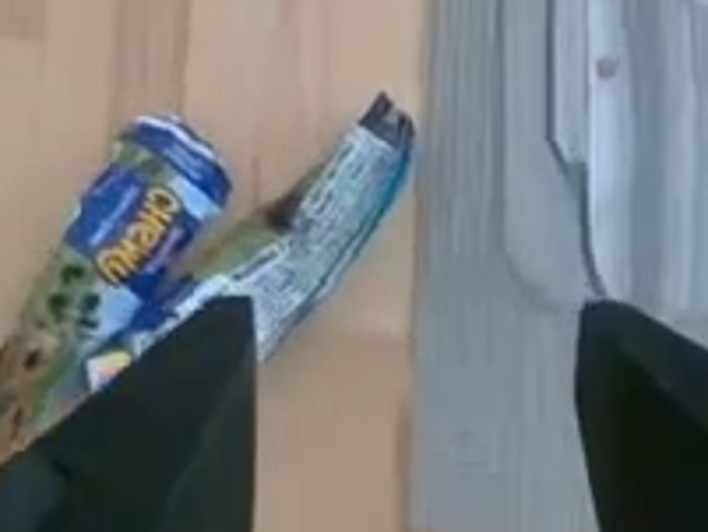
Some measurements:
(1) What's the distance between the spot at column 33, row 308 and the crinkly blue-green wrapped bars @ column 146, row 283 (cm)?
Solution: 3.6 cm.
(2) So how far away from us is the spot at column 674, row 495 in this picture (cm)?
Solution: 8.5 cm.
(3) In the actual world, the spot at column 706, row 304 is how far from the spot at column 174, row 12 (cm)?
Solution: 21.3 cm.
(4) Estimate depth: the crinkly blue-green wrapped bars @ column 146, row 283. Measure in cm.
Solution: 35.9 cm.
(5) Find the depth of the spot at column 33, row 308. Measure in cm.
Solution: 35.2 cm.
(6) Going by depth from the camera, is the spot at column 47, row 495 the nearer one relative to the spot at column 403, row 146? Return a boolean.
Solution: True
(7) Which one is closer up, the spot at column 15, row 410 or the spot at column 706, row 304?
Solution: The spot at column 15, row 410.
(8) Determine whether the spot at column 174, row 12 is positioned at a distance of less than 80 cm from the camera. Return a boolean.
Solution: True
